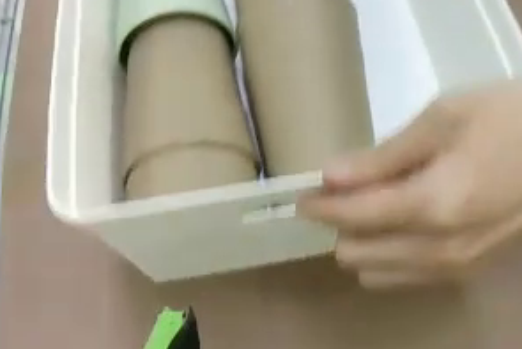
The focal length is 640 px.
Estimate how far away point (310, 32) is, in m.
0.404
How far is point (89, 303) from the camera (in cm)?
50.1
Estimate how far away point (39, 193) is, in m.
0.556
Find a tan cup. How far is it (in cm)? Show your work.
Position in the image: (298, 25)
Endpoints: (239, 42), (356, 24)
Span in pixels = √((356 − 239)² + (42 − 24)²) = 118 px
Real span ≈ 8.0 cm
Depth = focal length × real span ÷ span in pixels = 640 × 8.0 ÷ 118 = 43.4 cm
